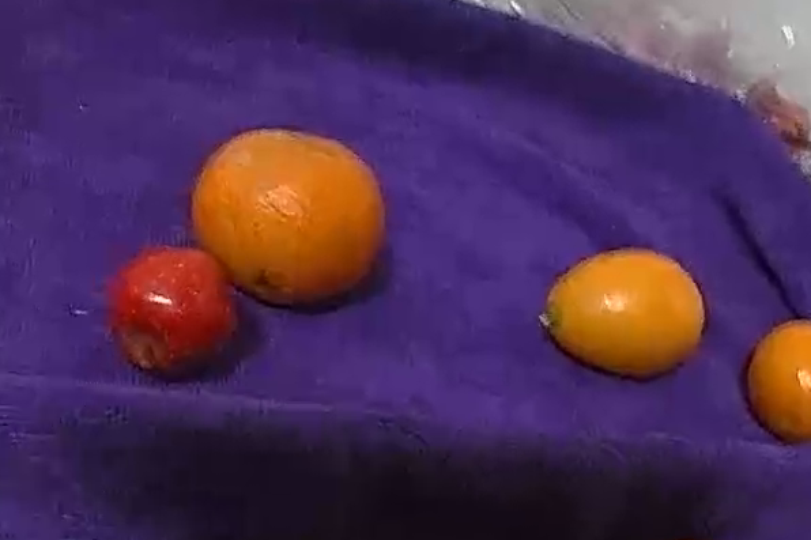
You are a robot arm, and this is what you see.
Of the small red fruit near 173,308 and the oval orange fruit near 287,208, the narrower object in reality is the small red fruit.
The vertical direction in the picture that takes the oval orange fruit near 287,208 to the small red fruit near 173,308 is down.
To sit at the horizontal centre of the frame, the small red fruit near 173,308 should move right.
